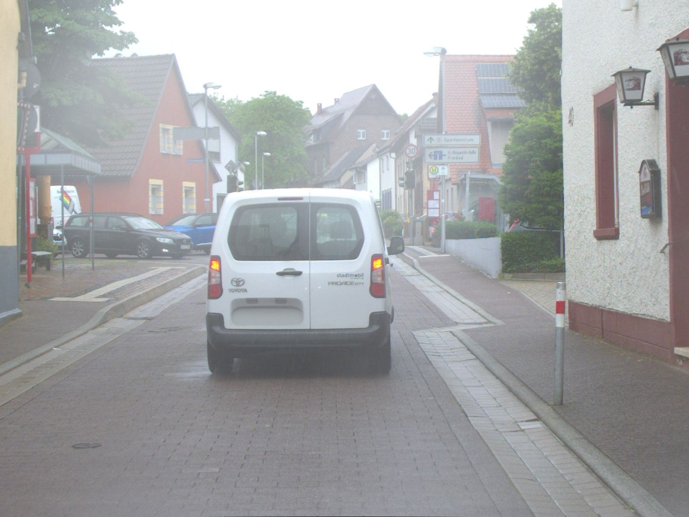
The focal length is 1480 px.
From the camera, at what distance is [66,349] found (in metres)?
17.4

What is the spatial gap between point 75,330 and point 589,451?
10936mm

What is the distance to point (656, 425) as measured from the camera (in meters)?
10.2

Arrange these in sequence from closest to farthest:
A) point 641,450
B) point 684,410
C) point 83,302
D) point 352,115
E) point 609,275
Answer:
point 641,450 → point 684,410 → point 352,115 → point 609,275 → point 83,302

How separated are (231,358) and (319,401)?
152 centimetres

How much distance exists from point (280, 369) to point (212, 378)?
638mm

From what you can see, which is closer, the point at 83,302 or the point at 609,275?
the point at 609,275

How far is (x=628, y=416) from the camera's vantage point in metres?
10.9

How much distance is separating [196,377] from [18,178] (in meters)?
7.26

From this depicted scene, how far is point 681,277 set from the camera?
13122 mm

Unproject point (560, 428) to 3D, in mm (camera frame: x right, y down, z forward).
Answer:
(1541, 1201, 10549)

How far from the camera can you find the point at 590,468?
9097mm

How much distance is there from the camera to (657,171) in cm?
1335

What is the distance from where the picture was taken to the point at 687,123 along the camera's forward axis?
12977 millimetres

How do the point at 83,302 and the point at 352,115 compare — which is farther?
the point at 83,302

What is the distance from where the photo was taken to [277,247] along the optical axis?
13.6 metres

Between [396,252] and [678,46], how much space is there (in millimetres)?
3176

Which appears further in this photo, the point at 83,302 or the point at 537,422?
the point at 83,302

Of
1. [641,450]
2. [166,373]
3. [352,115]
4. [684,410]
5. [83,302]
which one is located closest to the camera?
[641,450]

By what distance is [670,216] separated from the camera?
43.7 feet

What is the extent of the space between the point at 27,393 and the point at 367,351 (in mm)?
3104

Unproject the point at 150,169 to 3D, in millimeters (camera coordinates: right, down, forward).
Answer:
(-7723, -3499, 58705)

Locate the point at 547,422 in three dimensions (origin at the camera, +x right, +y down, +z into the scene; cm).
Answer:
(150, 121, 1092)
